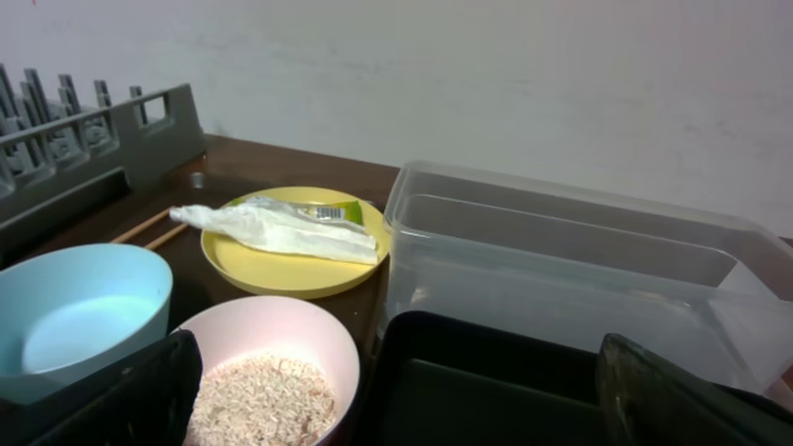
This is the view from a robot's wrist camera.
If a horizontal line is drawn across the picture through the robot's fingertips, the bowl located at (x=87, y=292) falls above it.
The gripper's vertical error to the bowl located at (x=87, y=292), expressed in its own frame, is 107 millimetres down.
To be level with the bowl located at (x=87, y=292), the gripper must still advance 183 millimetres.
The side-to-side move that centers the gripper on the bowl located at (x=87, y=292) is 237 millimetres to the left.
